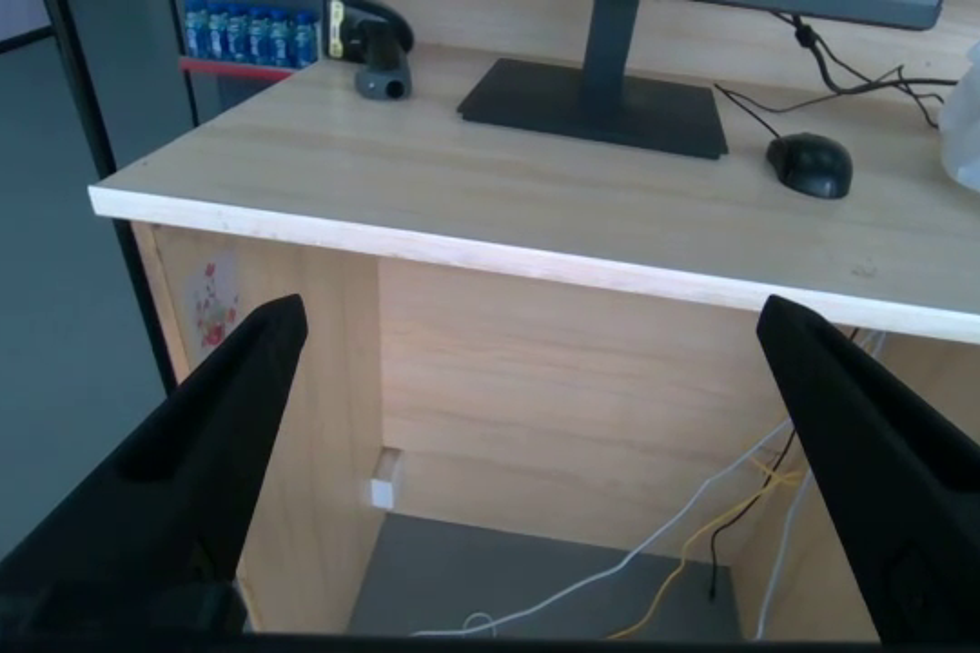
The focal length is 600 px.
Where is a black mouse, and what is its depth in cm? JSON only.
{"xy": [810, 160], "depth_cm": 45.9}
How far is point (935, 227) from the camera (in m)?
0.427
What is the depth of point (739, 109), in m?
0.630
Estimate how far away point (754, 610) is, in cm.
112.4
